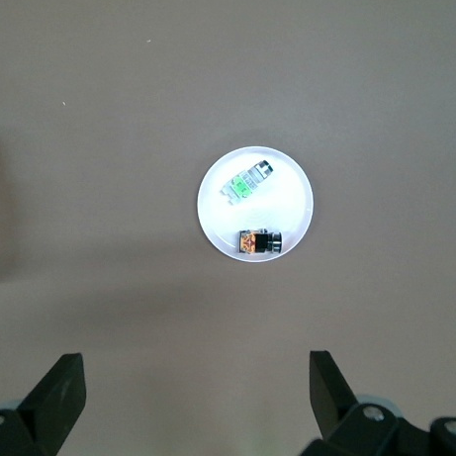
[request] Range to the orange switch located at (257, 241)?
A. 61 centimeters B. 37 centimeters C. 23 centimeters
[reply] A
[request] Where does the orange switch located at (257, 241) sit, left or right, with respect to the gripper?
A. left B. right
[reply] B
